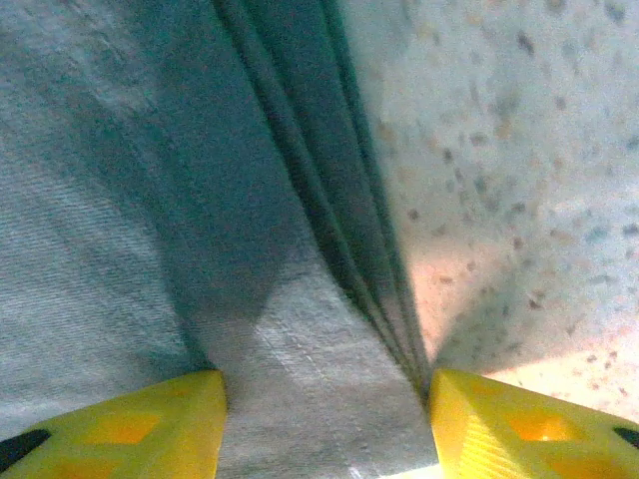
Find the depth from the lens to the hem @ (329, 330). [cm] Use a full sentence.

The hem @ (329, 330) appears at a camera distance of 8.3 centimeters.

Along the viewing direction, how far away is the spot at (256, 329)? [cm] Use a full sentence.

From where the picture was taken, the spot at (256, 329) is about 8.3 centimeters away.

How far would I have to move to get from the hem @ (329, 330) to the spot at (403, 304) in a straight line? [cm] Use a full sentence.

In the real scene, the hem @ (329, 330) and the spot at (403, 304) are separated by 1.6 centimeters, point to point.

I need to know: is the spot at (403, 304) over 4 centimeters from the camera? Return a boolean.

True

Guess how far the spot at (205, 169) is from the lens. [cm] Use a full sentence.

The camera is separated from the spot at (205, 169) by 6.5 centimeters.

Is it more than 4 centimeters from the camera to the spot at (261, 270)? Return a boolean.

True

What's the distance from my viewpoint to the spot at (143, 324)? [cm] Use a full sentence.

The scene depth at the spot at (143, 324) is 8.2 centimeters.

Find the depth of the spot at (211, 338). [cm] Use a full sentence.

The range from the camera to the spot at (211, 338) is 8.4 centimeters.

